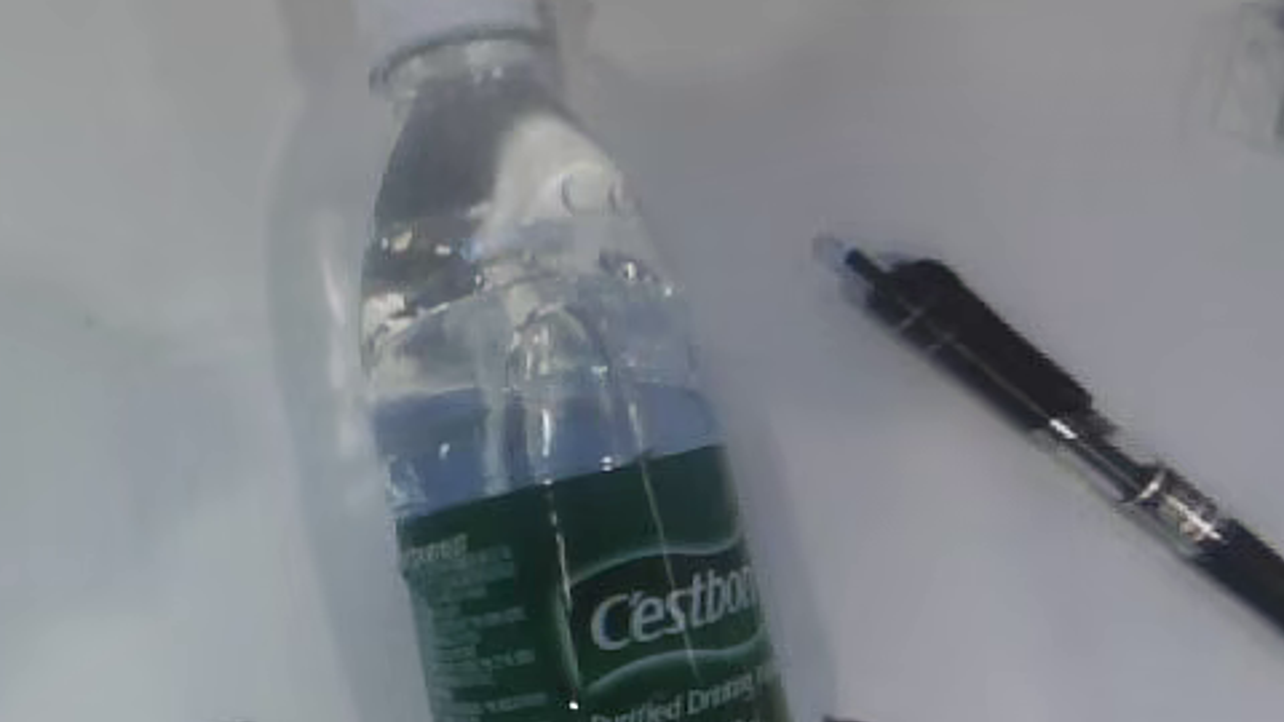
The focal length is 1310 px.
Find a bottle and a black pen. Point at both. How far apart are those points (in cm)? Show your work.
Bottle: pixel (595, 643), depth ≈ 20.3 cm
Black pen: pixel (921, 300), depth ≈ 26.3 cm
Difference in the image plane ≈ 9.1 cm
Depth difference = 26.3 − 20.3 = 6.0 cm
Distance = √(difference in the image plane² + depth difference²) = √(9.1² + 6.0²) = 10.9 cm
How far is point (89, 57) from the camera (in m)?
0.257
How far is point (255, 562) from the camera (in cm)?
25.6
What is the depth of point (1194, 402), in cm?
27.4
